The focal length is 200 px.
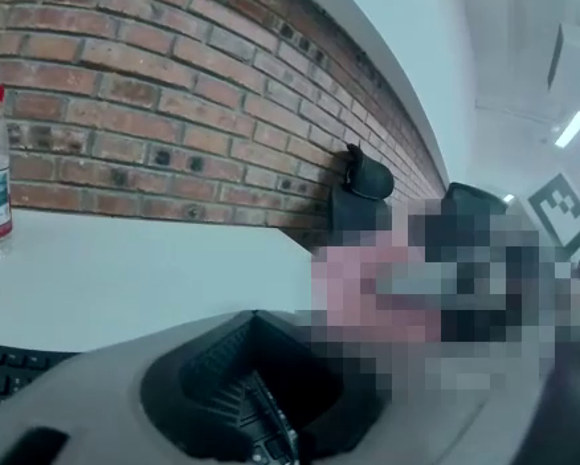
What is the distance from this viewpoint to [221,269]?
339mm

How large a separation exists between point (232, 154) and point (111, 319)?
0.423 meters

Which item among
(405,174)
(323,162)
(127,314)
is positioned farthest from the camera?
(405,174)

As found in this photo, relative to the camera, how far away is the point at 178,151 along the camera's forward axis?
0.367m

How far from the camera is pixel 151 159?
33.6 cm

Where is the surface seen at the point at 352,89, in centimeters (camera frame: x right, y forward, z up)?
(24.9, 62.9, 51.2)

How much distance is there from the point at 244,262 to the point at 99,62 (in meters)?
0.490

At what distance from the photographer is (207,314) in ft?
0.770

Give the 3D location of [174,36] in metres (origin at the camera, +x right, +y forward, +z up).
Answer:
(-0.214, 0.248, 0.396)

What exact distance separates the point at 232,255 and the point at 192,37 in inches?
18.78

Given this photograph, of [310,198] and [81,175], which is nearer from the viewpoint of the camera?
[81,175]

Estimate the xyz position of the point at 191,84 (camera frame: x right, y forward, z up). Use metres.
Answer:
(-0.196, 0.319, 0.314)

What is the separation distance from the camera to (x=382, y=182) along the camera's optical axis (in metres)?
0.737

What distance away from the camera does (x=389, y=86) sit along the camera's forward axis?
30.28 inches

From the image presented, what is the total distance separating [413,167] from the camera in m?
1.307

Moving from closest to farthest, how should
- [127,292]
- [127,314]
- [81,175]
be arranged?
[127,314], [127,292], [81,175]

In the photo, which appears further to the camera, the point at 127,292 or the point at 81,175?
the point at 81,175

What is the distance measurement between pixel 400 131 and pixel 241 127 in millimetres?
955

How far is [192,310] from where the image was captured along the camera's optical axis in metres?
0.230

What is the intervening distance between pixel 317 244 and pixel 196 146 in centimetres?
62.3

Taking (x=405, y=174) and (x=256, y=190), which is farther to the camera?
(x=405, y=174)

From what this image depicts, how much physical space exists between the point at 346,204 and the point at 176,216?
0.480 meters

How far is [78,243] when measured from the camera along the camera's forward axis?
0.709ft
